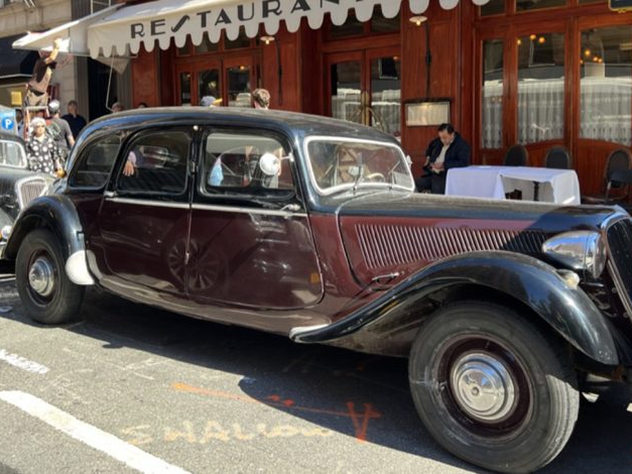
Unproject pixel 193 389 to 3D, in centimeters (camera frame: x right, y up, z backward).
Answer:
(-73, -91, -416)

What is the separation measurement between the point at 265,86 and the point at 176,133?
25.2 ft

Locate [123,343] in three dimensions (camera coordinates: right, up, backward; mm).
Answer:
(-1414, -781, -5128)

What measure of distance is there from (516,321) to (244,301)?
5.75 ft

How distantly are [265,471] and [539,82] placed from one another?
25.0ft

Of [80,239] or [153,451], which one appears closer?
[153,451]

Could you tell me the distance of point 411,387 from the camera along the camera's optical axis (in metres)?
3.36

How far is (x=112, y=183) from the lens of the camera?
16.5 ft

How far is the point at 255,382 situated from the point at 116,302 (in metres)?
2.65

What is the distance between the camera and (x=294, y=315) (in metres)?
4.01

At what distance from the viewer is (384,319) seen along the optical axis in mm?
3466

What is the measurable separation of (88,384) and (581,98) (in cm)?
720

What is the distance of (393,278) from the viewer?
373cm

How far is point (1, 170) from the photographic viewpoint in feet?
26.5

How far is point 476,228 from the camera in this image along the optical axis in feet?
11.5

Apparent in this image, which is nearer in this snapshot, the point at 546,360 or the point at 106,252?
the point at 546,360

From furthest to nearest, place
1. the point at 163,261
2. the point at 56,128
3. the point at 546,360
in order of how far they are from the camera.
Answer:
the point at 56,128
the point at 163,261
the point at 546,360

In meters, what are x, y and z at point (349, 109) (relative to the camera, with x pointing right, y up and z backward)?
(0.55, 2.10, -11.45)

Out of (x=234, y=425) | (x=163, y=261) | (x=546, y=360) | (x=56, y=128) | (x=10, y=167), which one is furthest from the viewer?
(x=56, y=128)

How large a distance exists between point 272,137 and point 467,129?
6.18 meters

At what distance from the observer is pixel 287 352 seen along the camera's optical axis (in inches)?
191

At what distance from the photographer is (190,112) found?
463 centimetres
